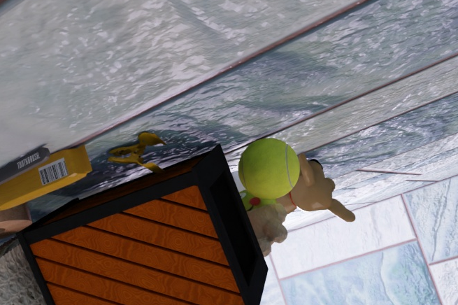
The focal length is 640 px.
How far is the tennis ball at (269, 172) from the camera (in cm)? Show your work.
Edge pixels: (269, 137), (269, 200)
Real size ≈ 6.6 cm
Apparent size = 200 - 137 = 63 px
Distance = focal length * real size / apparent size = 640 * 6.6 / 63 = 67.0 cm
